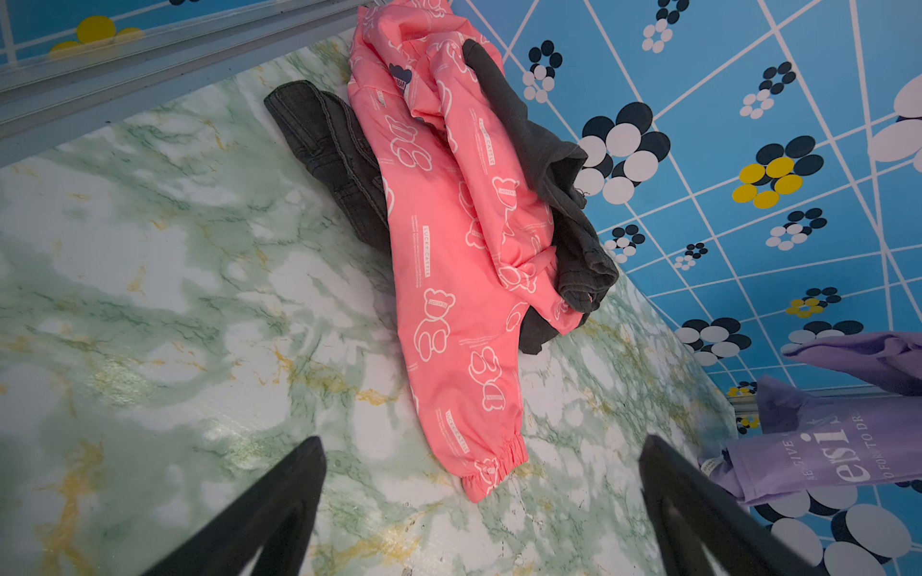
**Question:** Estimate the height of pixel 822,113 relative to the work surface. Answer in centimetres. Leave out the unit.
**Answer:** 34.3

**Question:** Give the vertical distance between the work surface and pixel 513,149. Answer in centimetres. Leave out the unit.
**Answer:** 13.2

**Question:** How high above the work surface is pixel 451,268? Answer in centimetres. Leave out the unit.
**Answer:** 7.2

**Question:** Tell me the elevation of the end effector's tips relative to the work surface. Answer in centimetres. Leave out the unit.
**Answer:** 20.5

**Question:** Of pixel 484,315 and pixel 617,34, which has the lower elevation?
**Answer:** pixel 484,315

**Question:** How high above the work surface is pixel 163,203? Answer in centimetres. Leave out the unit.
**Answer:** 0.0

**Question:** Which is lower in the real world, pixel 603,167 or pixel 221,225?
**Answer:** pixel 221,225

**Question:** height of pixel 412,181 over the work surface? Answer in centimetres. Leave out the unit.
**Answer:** 8.7

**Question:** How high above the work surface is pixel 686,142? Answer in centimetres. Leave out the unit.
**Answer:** 19.5

